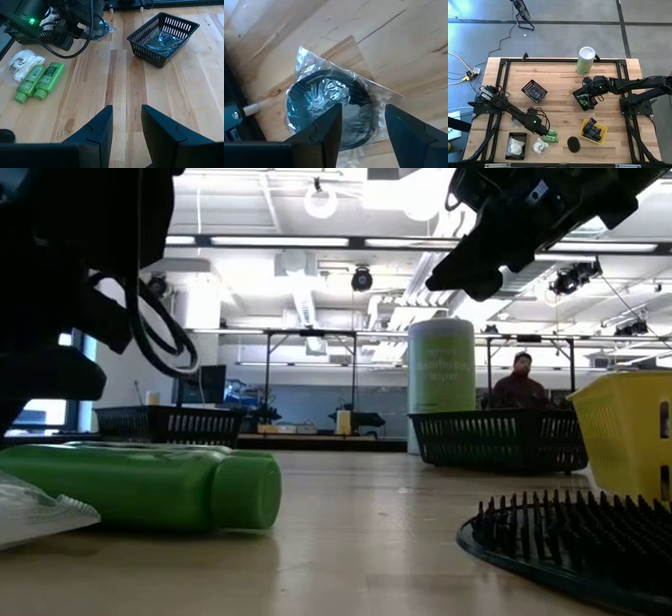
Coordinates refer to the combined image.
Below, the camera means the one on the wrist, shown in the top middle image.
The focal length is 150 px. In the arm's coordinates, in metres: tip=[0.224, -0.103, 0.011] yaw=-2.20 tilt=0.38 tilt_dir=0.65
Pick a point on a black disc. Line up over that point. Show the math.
Black disc: pixel (354, 118)
Where the gripper would land: (366, 105)
Gap right in the picture ≈ -0.009 m
Gap up in the picture ≈ -0.011 m
Picture right, in the arm's axes = (cos(yaw), sin(yaw)) = (cos(-2.20), sin(-2.20)) = (-0.589, -0.808)
Picture up, in the arm's axes = (-sin(yaw), cos(yaw)) = (0.808, -0.589)
Move = gap right · picture right + gap up · picture up = -0.009 · (-0.589, -0.808) + (-0.011) · (0.808, -0.589) = (-0.004, 0.014) m
Target = tip + move = (0.224, -0.103) + (-0.004, 0.014) = (0.220, -0.089) m
Length of the move = √((-0.004)² + 0.014²) = 0.015 m
Lined up already (within 0.02 m)? 0.015 < 0.02, so yes
